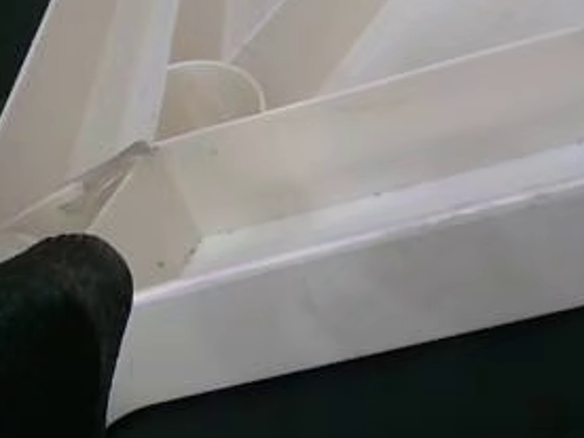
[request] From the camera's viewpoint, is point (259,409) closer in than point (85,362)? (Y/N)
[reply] N.
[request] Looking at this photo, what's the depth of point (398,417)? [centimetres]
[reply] 17.9 cm.
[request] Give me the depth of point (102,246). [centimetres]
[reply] 10.0 cm.
